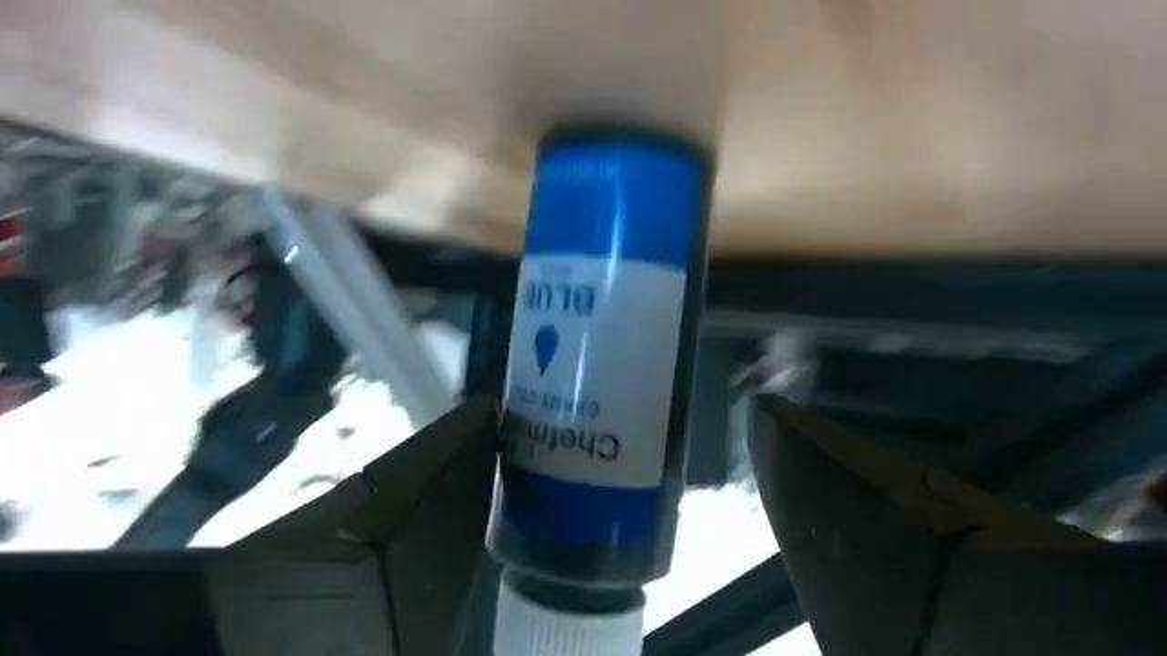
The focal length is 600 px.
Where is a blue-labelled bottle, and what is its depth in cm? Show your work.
Pixel: (609, 294)
Edge pixels: (505, 386), (686, 405)
Apparent size = sqrt((686 - 505)^2 + (405 - 386)^2) = 182 px
True size: about 3.2 cm
Distance = focal length * true size / apparent size = 600 * 3.2 / 182 = 10.5 cm
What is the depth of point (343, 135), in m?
0.12
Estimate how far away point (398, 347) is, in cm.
22.4
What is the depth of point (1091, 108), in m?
0.08
